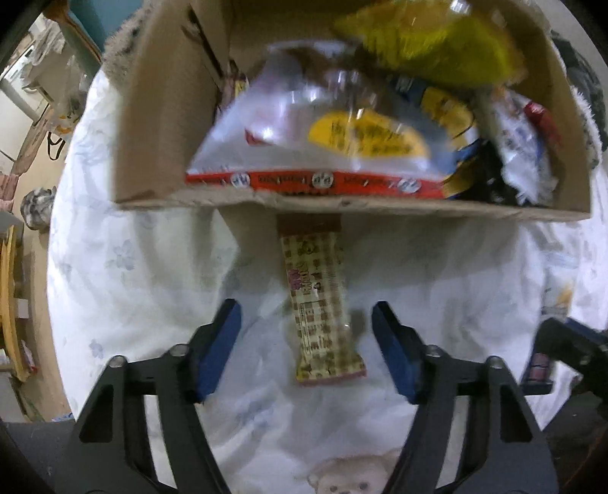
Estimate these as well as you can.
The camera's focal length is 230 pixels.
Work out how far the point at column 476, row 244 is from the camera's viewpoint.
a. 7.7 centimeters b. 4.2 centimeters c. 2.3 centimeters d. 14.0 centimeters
d
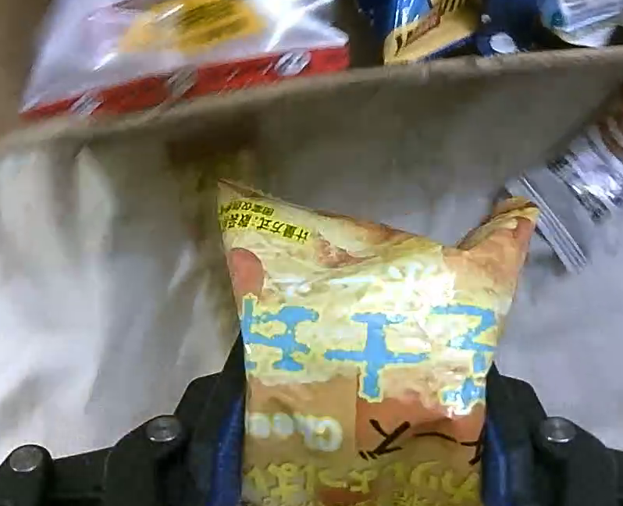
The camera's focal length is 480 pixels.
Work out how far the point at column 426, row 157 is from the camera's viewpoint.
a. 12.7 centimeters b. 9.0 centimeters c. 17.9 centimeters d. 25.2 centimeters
c
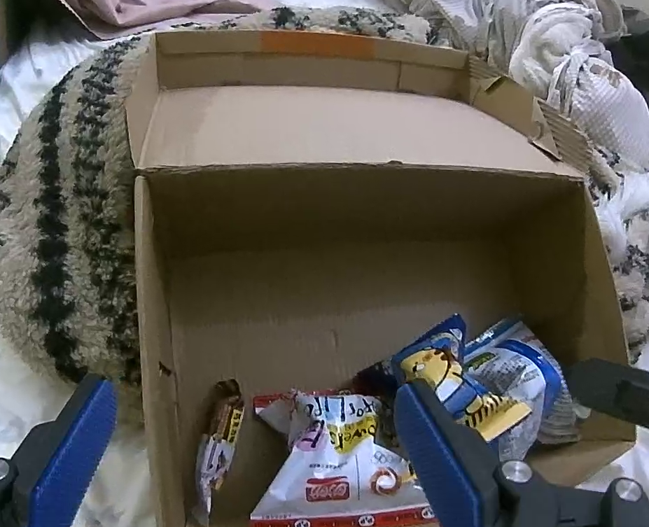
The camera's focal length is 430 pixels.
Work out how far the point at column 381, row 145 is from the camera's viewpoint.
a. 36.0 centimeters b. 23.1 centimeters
b
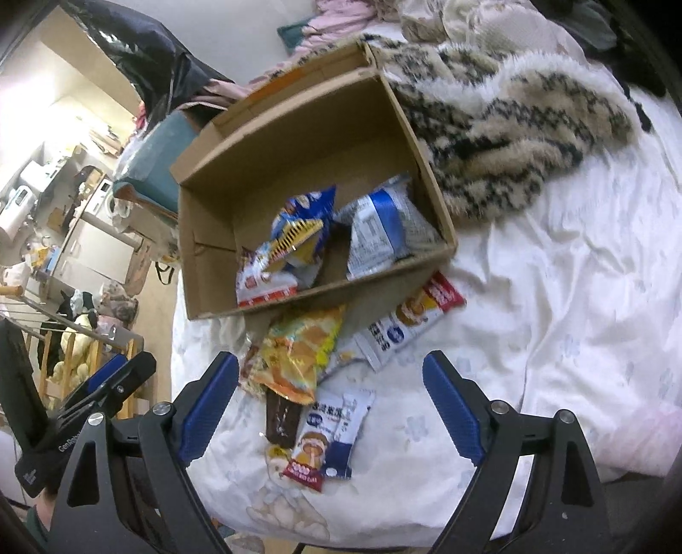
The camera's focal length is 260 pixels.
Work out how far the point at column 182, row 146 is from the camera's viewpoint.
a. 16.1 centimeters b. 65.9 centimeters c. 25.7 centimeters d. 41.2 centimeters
b
